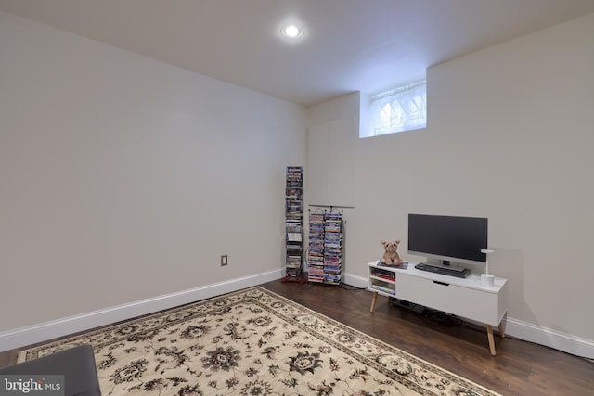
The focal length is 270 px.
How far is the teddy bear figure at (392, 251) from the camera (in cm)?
275.6
